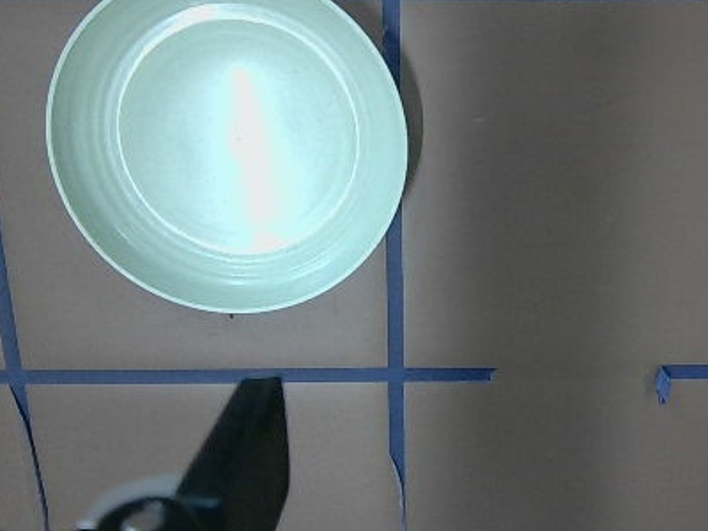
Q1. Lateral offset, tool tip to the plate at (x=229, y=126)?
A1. Close to 0.158 m to the left.

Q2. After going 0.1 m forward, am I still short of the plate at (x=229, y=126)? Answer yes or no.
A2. yes

